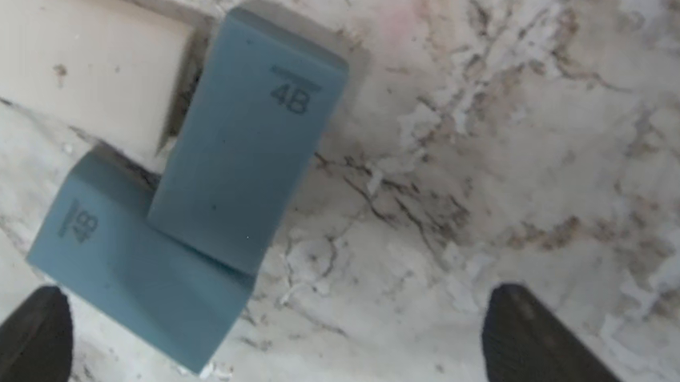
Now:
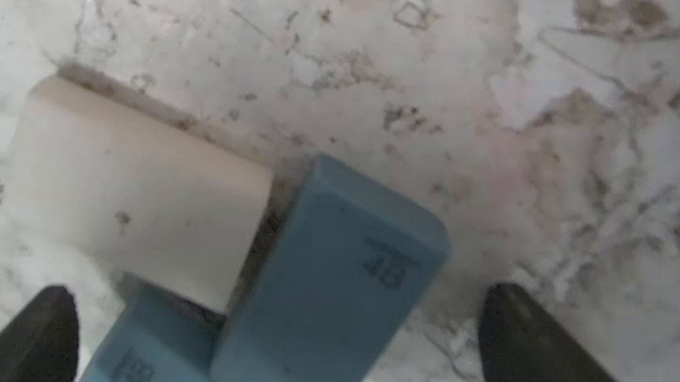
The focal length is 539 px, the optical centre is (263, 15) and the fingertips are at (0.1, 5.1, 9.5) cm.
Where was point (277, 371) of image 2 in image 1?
[206, 209]
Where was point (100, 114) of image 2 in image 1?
out of view
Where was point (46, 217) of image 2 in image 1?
out of view
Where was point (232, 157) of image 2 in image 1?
[157, 16]
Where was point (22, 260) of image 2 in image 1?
out of view
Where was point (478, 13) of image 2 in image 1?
out of view
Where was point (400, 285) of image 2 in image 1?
[306, 110]
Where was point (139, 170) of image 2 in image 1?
[71, 25]
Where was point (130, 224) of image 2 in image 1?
[66, 76]
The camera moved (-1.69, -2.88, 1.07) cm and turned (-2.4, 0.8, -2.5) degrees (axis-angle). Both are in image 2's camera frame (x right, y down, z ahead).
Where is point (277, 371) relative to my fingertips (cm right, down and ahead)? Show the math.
In image 1: (206, 209)
Lens distortion: small
Without the rotation = (206, 209) rotated by (2.4, -0.8, 2.5) degrees = (191, 181)
Shift in y = 181 − 371 = -190 px
Pixels from centre = 181 − 15 = 166 px
Depth = (focal length × move down − pixels from centre × move ahead) / shift = (539 × (-2.88) − 166 × 1.07) / (-190) = (-1552.32 − 177.62) / (-190) = -1729.94 / (-190) = 9.1 cm
Right of the camera ≈ 0.2 cm
Down from the camera ≈ 5.6 cm
Offset = (right, down, depth) − fingertips = (0.2, 5.6, 9.1) − (0.1, 5.1, 9.5) = (0.1, 0.5, -0.4) cm
Between the fingers? yes
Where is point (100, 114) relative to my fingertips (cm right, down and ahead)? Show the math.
In image 1: out of view, so can't triangulate
Depth by eye ≈ 9.3 cm
Right of the camera = (x − centre x) × depth / focal length = (100 − 263) × 9.3 / 539 = -2.8 cm
Down from the camera = (y − centre y) × depth / focal length = (114 − 15) × 9.3 / 539 = 1.7 cm
Offset = (right, down, depth) − fingertips = (-2.8, 1.7, 9.3) − (0.1, 5.1, 9.5) = (-2.9, -3.4, -0.2) cm
Between the fingers? no
